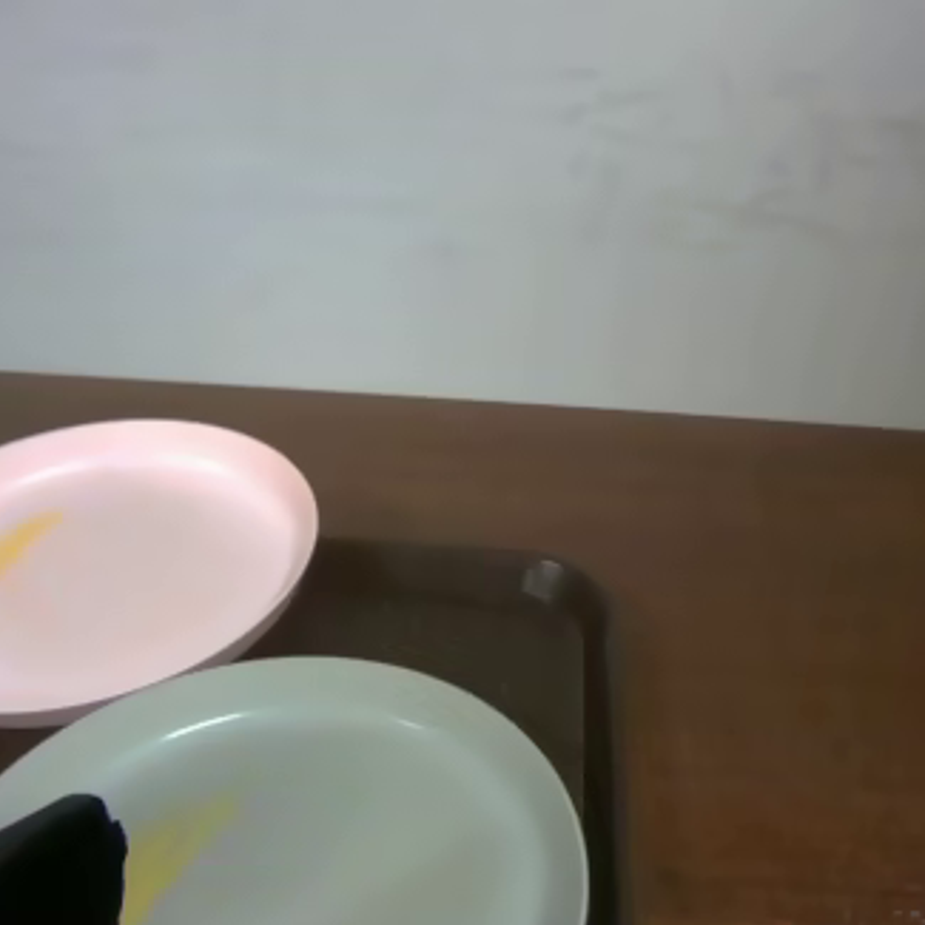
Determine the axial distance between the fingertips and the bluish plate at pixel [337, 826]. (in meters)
Approx. 0.158 meters.
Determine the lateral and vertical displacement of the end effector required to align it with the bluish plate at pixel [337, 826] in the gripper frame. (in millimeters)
It's 72 millimeters left and 148 millimeters down.
